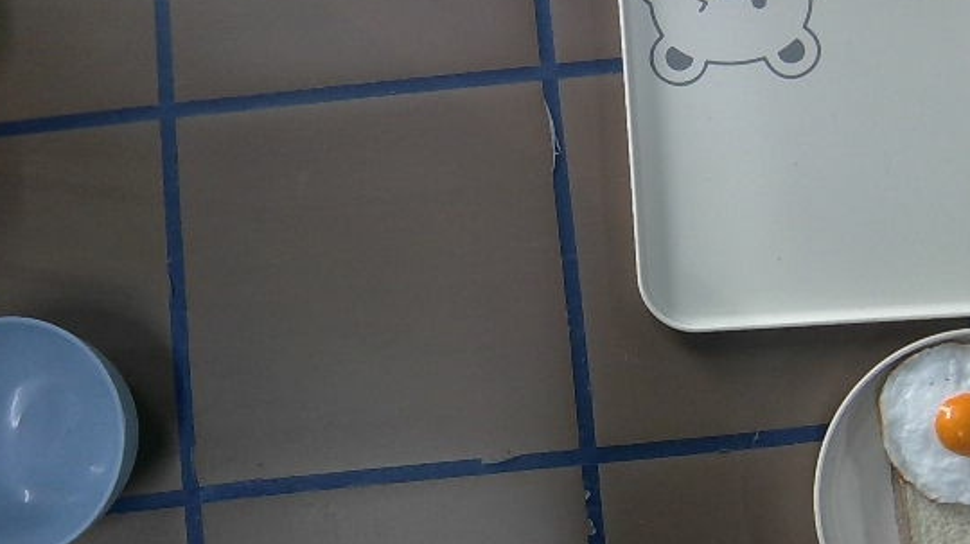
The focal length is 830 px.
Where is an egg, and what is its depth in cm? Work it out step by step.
Pixel: (961, 415)
Opposite edges: (961, 343), (961, 501)
Size in pixels = 501 - 343 = 158 px
Physical size ≈ 8.9 cm
Distance from the camera = focal length × physical size / size in pixels = 830 × 8.9 / 158 = 46.8 cm
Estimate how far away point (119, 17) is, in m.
0.53
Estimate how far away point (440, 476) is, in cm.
50.0
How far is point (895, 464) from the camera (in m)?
0.47
